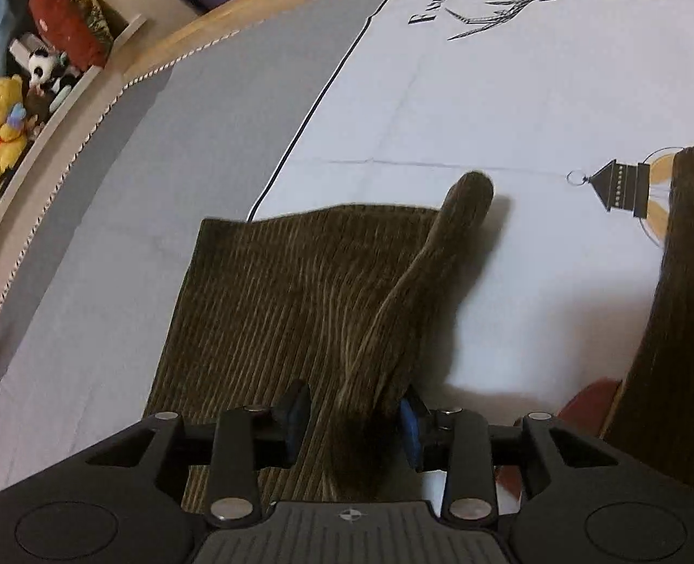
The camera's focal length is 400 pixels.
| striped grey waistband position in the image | Not found. |
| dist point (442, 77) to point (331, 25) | 0.230 m. |
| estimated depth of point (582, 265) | 0.163 m. |
